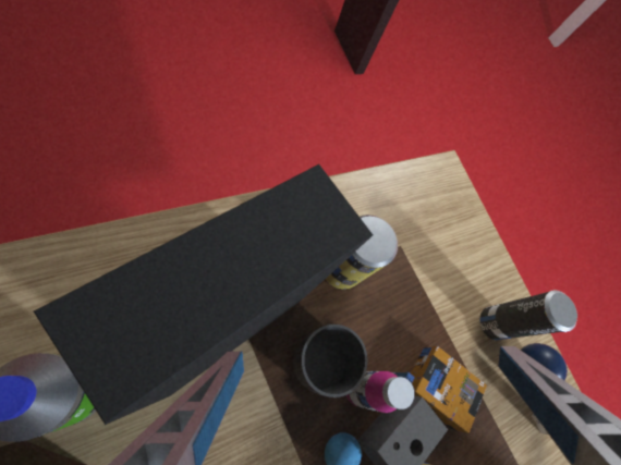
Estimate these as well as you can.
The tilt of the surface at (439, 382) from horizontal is 0 degrees.
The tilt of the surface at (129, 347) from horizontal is 0 degrees.
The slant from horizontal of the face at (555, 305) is 2 degrees.
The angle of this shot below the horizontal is 64 degrees.
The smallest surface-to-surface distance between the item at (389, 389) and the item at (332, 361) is 4 millimeters.
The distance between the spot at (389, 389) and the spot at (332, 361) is 121 millimeters.
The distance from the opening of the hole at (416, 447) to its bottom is 27 millimeters.
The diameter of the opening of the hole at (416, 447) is 17 millimeters.
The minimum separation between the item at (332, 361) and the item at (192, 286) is 40 millimeters.
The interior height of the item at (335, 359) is 64 millimeters.
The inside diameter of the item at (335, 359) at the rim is 73 millimeters.
